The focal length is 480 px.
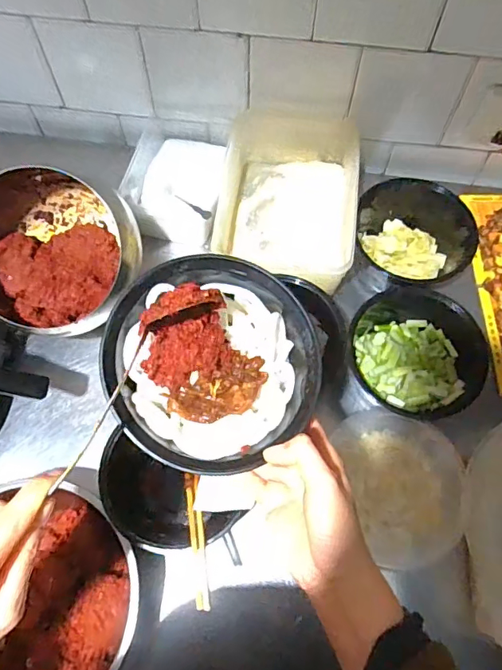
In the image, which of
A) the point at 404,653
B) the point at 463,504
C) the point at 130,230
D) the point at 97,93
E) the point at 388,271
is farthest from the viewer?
the point at 97,93

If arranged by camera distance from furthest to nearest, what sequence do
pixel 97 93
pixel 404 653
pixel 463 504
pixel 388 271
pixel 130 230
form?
pixel 97 93 > pixel 388 271 > pixel 130 230 > pixel 463 504 > pixel 404 653

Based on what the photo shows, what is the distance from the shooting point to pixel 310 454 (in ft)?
1.13

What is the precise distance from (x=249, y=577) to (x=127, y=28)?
741 mm

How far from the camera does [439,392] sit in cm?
59.3

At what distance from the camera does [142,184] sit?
761 millimetres

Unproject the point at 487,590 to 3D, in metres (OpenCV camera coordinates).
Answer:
(0.265, 0.286, 0.542)

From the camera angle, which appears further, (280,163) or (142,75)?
(280,163)

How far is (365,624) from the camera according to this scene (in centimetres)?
32.6

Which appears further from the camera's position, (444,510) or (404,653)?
(444,510)

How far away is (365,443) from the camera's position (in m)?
0.59

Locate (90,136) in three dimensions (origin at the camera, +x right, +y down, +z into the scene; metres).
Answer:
(-0.285, -0.352, 0.858)

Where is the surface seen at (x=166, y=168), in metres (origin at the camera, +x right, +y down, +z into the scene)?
(-0.138, -0.270, 0.786)

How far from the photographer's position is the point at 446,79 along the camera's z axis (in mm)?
681

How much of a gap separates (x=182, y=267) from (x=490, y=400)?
52.6 cm

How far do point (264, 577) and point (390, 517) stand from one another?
0.16 m

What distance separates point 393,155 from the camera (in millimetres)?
807

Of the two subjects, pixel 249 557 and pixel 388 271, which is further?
pixel 388 271

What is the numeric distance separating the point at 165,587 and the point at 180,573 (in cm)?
2.4

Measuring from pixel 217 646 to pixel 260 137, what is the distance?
2.380ft

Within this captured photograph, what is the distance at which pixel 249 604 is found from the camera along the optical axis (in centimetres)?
56.1

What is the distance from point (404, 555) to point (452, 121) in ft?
2.00

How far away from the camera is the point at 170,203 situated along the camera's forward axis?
0.78 metres
